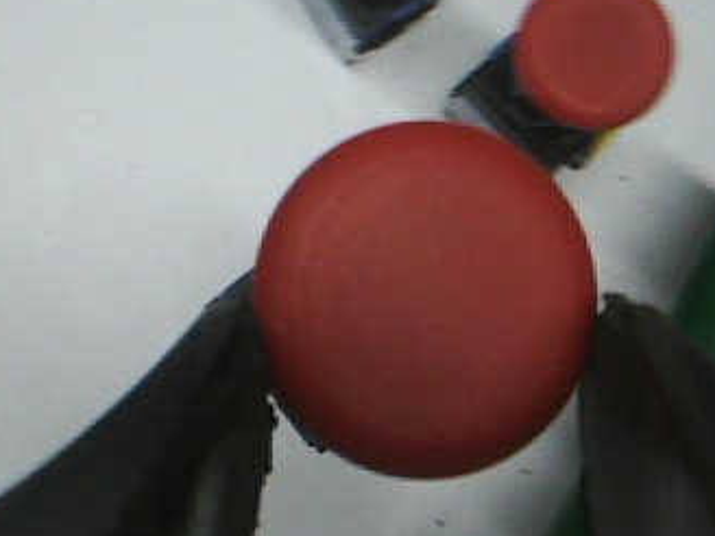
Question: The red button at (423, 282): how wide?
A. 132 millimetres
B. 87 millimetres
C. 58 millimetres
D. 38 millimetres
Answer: D. 38 millimetres

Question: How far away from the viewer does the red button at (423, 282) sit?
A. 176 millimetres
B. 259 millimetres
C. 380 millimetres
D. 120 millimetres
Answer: D. 120 millimetres

